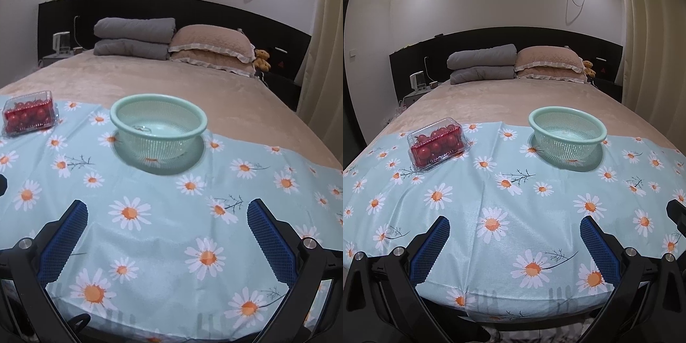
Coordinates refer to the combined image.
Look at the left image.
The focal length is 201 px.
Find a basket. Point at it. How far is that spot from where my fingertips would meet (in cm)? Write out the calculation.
Where the fingertips would meet: pixel (166, 201), depth: about 12.9 cm
Basket: pixel (159, 112), depth: about 51.8 cm
Ahead = object depth - fingertip depth = 51.8 - 12.9 = 38.9 cm
Right of the fingertips: about -1.5 cm
Down from the fingertips: about -12.5 cm
Distance = sqrt(ahead^2 + right^2 + down^2) = sqrt(38.9^2 + (-1.5)^2 + (-12.5)^2) = 40.9 cm
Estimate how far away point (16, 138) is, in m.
0.396
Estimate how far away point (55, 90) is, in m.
0.679
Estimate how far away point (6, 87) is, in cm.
70.5
